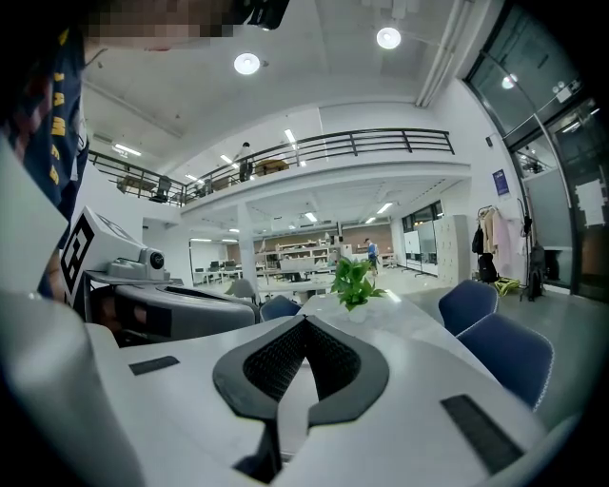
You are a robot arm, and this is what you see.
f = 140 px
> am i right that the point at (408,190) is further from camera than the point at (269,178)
Yes
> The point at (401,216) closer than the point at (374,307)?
No
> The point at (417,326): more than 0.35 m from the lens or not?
Yes
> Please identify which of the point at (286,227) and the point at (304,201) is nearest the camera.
point at (286,227)
